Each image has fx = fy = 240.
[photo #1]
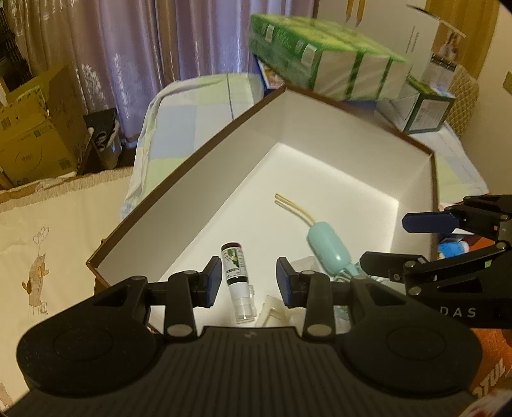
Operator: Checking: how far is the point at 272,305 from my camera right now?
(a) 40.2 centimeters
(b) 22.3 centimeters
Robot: b
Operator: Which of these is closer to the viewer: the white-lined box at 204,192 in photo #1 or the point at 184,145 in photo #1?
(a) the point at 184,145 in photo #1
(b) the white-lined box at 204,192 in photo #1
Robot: b
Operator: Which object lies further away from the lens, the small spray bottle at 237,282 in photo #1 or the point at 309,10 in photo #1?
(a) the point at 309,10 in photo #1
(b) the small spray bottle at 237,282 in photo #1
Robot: a
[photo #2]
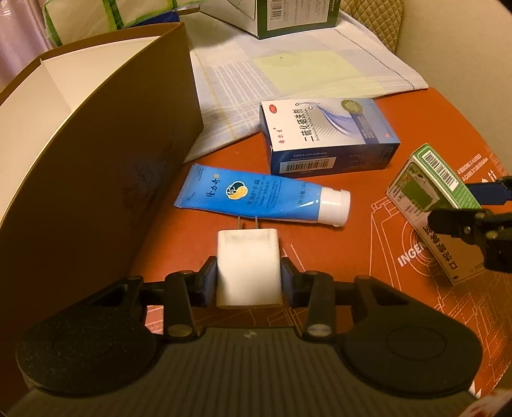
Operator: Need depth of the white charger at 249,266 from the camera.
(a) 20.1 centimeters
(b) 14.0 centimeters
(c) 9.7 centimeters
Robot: b
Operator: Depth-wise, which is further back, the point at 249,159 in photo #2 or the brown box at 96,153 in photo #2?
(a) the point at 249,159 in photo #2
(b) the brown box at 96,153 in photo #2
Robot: a
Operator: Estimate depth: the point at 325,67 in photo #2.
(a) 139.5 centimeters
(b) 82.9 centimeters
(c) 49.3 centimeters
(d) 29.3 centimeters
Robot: d
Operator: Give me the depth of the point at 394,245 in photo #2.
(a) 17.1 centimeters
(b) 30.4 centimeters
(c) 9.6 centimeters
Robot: a
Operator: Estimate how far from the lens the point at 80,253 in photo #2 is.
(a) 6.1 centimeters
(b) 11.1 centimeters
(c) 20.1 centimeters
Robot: b
